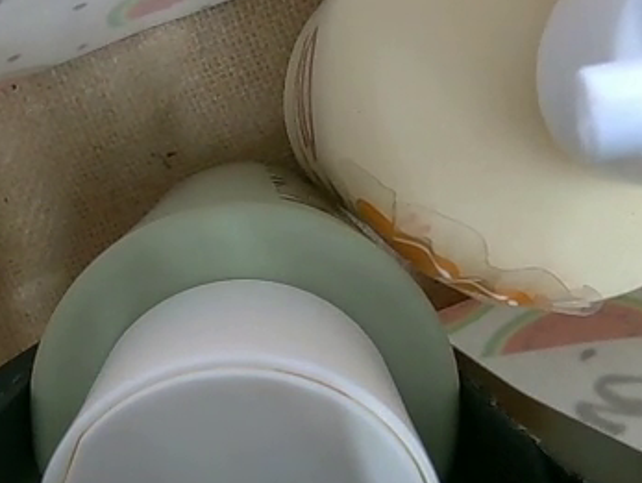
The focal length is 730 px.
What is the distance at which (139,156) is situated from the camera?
21.9 cm

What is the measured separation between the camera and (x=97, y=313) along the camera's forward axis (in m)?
0.105

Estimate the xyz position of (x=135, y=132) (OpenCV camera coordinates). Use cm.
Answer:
(-5.7, -3.3, 21.7)

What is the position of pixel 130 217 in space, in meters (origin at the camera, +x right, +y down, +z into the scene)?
(-0.060, -0.008, 0.221)

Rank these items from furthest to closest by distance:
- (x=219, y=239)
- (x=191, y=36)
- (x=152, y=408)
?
1. (x=191, y=36)
2. (x=219, y=239)
3. (x=152, y=408)

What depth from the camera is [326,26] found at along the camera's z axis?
13.1cm

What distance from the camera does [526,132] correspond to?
0.330ft

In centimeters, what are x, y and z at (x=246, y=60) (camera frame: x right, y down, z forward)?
(-2.3, -5.4, 21.7)

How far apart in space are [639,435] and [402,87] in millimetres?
94

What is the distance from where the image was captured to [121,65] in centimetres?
21.3

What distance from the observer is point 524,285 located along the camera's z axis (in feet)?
0.378

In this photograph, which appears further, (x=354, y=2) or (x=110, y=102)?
(x=110, y=102)

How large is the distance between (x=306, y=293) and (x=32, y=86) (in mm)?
146

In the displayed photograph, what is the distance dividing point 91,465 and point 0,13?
0.105 metres

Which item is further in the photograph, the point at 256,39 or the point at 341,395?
the point at 256,39

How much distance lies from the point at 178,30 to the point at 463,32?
129mm

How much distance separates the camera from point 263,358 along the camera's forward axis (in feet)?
0.253

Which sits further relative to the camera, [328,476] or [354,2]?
[354,2]

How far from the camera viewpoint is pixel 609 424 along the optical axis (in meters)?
0.162

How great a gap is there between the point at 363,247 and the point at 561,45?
1.47 inches

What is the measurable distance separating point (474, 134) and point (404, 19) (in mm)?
21

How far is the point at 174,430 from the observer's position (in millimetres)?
76

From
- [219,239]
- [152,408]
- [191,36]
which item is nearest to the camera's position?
[152,408]
